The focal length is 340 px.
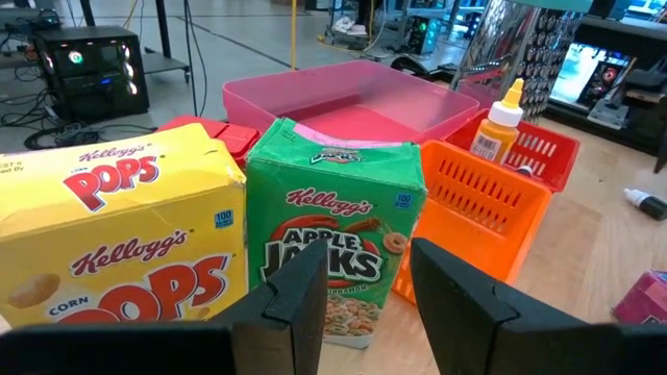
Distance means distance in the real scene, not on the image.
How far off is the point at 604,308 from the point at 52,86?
2457 millimetres

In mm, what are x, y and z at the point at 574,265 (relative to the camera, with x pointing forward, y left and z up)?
(291, -208, -64)

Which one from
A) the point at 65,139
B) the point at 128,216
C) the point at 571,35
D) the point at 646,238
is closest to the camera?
the point at 128,216

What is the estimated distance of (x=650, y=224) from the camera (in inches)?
14.31

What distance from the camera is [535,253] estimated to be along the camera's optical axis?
29.7 centimetres

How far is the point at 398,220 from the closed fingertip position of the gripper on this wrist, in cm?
3.7

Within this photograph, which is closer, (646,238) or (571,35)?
(646,238)

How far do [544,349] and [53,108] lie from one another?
254.8cm

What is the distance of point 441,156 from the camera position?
317 mm

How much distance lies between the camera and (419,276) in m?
0.097

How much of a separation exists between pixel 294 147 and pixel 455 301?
9.1cm

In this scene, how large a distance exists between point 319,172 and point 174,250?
0.060 metres

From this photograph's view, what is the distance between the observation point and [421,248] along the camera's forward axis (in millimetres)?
95

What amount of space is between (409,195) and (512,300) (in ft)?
0.237

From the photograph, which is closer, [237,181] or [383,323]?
[237,181]

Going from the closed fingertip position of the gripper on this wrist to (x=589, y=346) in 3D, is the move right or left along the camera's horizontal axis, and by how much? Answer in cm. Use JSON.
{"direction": "right", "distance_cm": 2.0}

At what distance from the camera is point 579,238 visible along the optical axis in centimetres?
32.5

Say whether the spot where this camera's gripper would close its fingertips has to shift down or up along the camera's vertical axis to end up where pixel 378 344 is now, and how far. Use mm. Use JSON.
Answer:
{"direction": "down", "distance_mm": 74}

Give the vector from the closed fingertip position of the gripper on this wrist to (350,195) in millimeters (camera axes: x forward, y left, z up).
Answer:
(27, 4, 18)

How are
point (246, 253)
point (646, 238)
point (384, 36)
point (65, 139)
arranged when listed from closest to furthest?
point (246, 253) < point (646, 238) < point (65, 139) < point (384, 36)

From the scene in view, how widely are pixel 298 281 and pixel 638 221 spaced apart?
448mm

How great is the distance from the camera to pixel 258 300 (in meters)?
0.066

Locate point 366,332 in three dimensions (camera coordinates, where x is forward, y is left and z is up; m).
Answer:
(0.189, -0.017, -0.080)

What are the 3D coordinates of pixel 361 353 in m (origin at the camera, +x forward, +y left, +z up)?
(0.199, -0.015, -0.096)

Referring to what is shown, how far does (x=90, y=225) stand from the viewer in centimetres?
9.8

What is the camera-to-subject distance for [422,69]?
65.8 cm

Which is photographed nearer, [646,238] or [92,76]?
[646,238]
